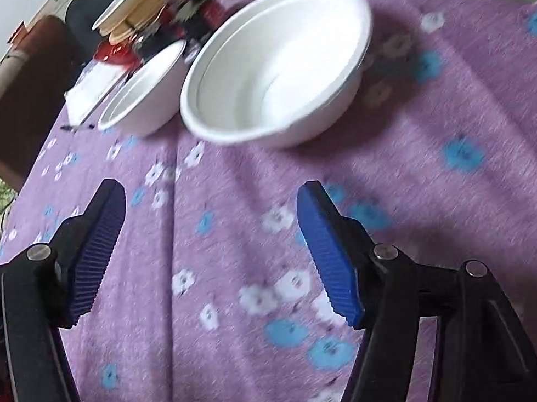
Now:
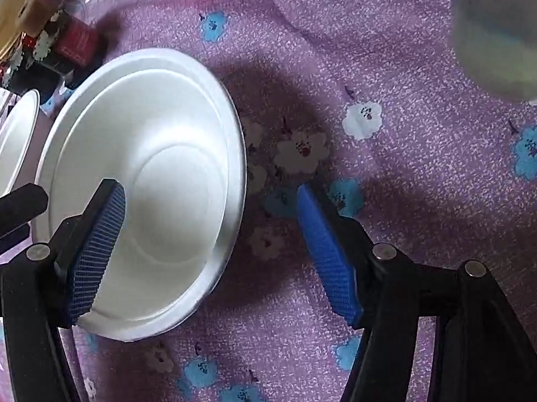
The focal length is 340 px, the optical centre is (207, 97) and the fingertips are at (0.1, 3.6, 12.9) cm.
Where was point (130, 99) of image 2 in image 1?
[280, 20]
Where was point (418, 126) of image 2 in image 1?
[467, 20]
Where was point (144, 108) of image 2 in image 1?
[289, 27]
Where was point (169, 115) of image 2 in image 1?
[307, 32]
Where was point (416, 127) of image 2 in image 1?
[466, 21]
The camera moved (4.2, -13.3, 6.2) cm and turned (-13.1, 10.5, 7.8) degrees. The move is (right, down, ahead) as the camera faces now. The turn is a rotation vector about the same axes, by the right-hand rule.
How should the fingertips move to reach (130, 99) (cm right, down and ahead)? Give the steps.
In image 1: (280, 20)
Lens distortion: small
Without the rotation = (280, 20) rotated by (13.1, -10.5, -7.8) degrees = (203, -71)
Shift in y = -71 − 99 = -170 px
Pixels from centre = -71 − 97 = -168 px
Depth = (focal length × move down − pixels from centre × move ahead) / shift = (340 × (-13.3) − (-168) × 6.2) / (-170) = (-4522 − (-1041.6)) / (-170) = -3480.4 / (-170) = 20.5 cm
Right of the camera = (x − centre x) × depth / focal length = (130 − 207) × 20.5 / 340 = -4.6 cm
Down from the camera = (y − centre y) × depth / focal length = (99 − 97) × 20.5 / 340 = 0.1 cm
From the fingertips = (right, down, depth) − fingertips = (-4.6, 0.1, 20.5) − (0.1, 3.6, 12.9) = (-4.7, -3.5, 7.6) cm
Is that point where the fingertips would close? no
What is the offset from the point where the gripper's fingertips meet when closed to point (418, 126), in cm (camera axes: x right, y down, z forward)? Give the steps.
In image 1: (467, 20)
Lens distortion: too large to triangulate
Estimated depth ≈ 12.9 cm
Right of the camera ≈ 9.4 cm
Down from the camera ≈ 1.3 cm
From the fingertips = (right, down, depth) − fingertips = (9.4, 1.3, 12.9) − (0.1, 3.6, 12.9) = (9.3, -2.3, 0.0) cm
Is that point where the fingertips would close? no
